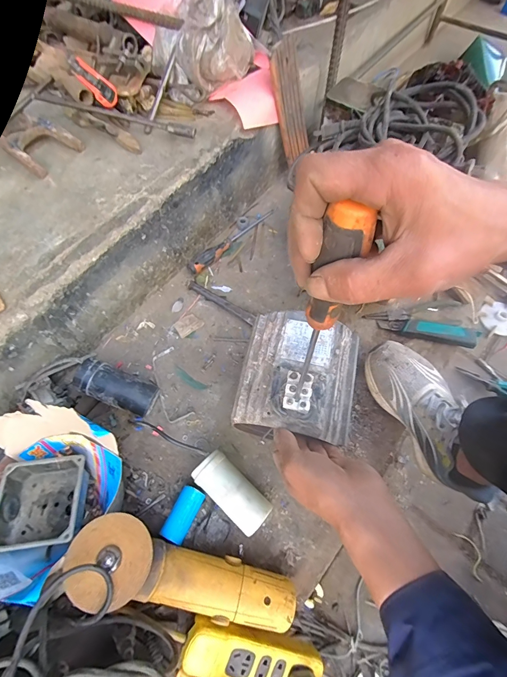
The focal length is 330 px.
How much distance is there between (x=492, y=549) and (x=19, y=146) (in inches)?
44.26

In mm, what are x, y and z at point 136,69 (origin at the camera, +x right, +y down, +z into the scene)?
(-206, -472, 579)

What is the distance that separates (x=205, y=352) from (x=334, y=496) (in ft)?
1.233

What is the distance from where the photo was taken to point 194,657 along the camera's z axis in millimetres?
407

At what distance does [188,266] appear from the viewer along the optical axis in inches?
26.11

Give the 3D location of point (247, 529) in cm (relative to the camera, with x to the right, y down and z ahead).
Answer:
(-0.9, 26.7, 46.1)

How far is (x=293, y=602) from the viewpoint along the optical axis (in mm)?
420

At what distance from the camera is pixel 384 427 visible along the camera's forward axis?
566 mm

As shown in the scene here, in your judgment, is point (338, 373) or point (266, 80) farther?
point (266, 80)

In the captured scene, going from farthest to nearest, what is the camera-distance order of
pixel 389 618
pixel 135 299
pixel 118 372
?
pixel 135 299
pixel 118 372
pixel 389 618

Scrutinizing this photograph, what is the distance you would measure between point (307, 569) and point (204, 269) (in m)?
0.556

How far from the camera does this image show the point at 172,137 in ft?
1.957

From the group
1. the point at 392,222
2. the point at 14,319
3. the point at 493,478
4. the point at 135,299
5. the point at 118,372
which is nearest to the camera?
the point at 392,222

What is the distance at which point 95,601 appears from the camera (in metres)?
0.373

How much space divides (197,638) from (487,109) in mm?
998

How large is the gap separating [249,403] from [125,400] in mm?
220

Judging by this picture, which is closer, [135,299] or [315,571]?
[315,571]

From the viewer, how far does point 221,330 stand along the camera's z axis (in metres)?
0.629

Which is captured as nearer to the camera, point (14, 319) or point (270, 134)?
point (14, 319)

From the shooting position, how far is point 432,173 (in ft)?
0.518

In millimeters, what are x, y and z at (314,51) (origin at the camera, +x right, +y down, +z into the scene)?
(132, -621, 715)

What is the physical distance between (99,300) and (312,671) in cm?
62.0

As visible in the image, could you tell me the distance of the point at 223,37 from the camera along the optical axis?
58.4 cm
